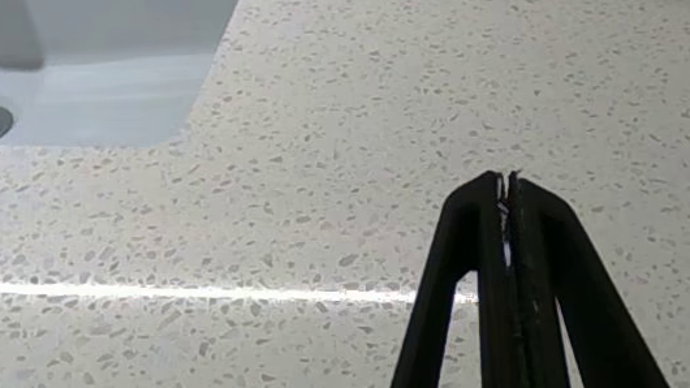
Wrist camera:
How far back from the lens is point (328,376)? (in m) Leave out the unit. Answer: 0.25
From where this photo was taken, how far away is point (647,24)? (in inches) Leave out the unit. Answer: 16
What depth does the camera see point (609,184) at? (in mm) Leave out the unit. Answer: 309
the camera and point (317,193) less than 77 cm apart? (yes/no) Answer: yes
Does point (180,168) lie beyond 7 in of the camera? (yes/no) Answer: yes
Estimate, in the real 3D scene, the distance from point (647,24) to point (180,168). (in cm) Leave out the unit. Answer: 23
